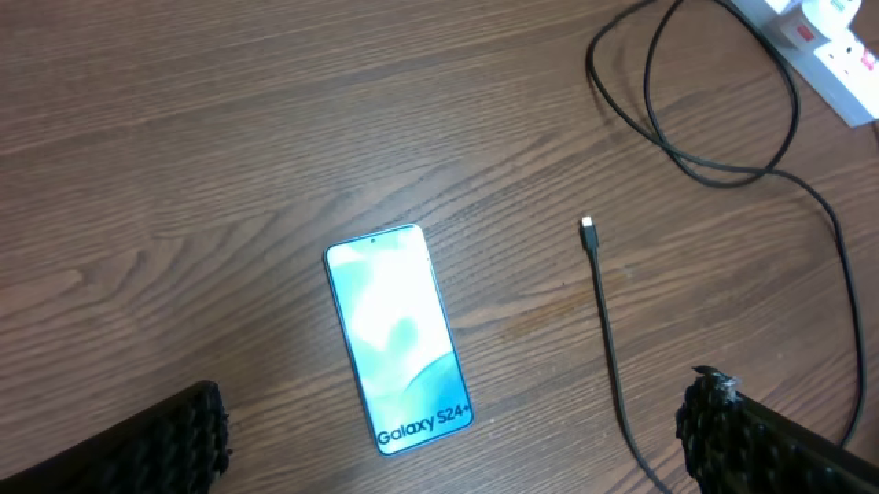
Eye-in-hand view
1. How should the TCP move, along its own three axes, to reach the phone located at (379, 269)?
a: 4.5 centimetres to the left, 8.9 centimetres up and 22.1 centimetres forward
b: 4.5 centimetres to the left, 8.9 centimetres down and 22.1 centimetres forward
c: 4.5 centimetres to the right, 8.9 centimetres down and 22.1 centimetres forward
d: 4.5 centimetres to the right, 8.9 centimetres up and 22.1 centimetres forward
b: 4.5 centimetres to the left, 8.9 centimetres down and 22.1 centimetres forward
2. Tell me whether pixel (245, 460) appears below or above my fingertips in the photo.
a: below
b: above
a: below
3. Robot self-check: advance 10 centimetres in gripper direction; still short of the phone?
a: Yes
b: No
a: Yes
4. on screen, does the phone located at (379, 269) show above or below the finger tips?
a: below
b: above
b: above
